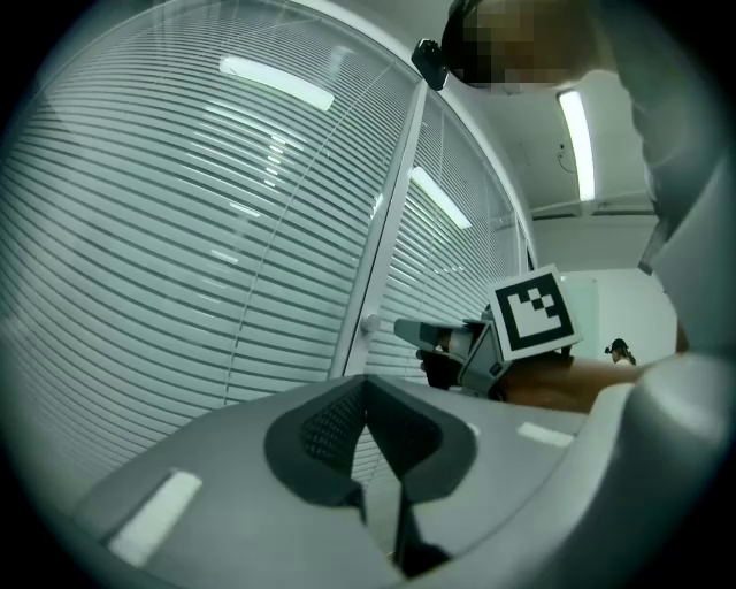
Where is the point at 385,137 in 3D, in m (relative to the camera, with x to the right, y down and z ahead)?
(0.044, -0.400, 0.355)

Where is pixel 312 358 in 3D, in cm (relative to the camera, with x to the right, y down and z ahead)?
(-8.8, 10.2, 25.4)

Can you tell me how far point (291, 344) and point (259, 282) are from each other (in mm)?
101

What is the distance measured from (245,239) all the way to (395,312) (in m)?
0.296

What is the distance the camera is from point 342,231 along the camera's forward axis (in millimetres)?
292

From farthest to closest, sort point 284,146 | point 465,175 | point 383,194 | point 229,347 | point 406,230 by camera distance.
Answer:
point 465,175, point 406,230, point 383,194, point 284,146, point 229,347

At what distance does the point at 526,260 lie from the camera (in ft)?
4.207

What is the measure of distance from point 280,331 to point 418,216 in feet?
1.298

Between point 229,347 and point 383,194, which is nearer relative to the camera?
point 229,347

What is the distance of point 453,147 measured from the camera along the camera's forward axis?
58.3 centimetres

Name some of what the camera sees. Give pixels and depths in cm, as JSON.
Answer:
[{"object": "knob", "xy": [368, 326], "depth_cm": 26.6}]

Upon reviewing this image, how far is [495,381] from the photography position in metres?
0.106

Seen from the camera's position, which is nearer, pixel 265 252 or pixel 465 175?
pixel 265 252

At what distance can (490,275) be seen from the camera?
677mm

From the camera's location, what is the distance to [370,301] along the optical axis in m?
0.281

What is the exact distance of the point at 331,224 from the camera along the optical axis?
0.921ft

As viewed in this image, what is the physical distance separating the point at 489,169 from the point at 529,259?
125.7 centimetres

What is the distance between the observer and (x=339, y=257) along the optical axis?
290 mm
